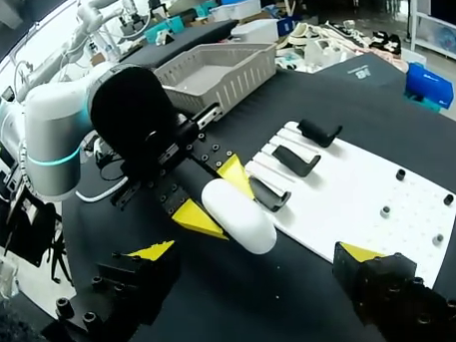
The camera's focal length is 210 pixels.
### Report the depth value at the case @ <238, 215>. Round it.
approx. 0.11 m

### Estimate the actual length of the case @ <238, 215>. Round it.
approx. 0.06 m

